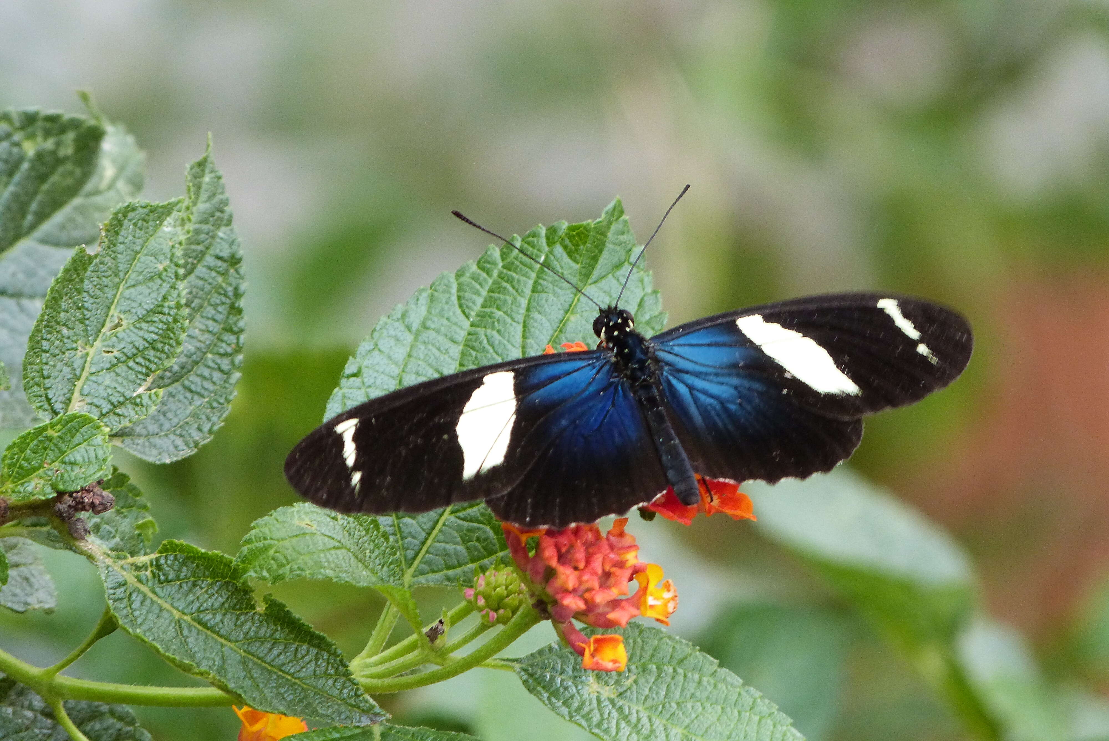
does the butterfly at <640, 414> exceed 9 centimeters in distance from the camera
Yes.
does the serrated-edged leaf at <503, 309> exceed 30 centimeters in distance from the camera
No.
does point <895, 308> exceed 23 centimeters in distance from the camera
No.
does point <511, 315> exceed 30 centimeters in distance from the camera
No.
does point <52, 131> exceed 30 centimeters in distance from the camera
No.
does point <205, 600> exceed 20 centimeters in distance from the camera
No.
